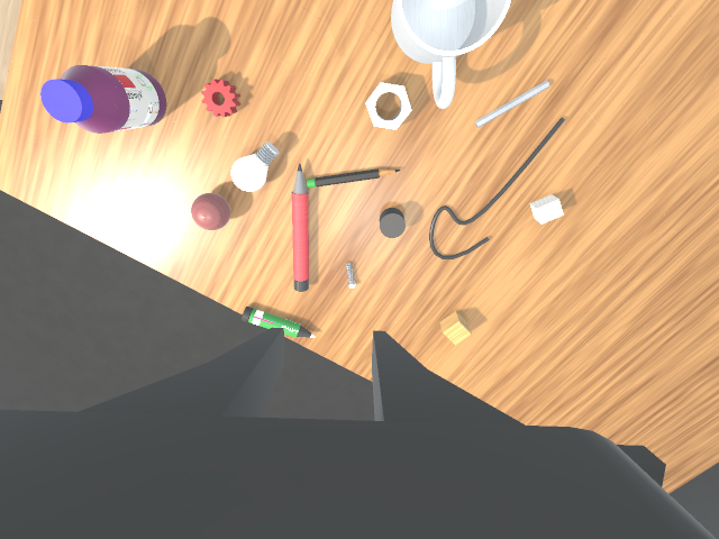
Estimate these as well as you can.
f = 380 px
depth at the mug @ (x=444, y=34) (m) = 0.35
the nut @ (x=403, y=108) depth from viewpoint (m) = 0.36
depth of the bolt @ (x=351, y=276) (m) = 0.45
the cylinder @ (x=392, y=222) z-depth (m) = 0.41
the marker @ (x=300, y=233) compared to the spot at pixel (x=416, y=21), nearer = spot at pixel (x=416, y=21)
camera depth of the ball @ (x=210, y=211) (m) = 0.39
camera depth of the spot at pixel (x=463, y=12) (m) = 0.34
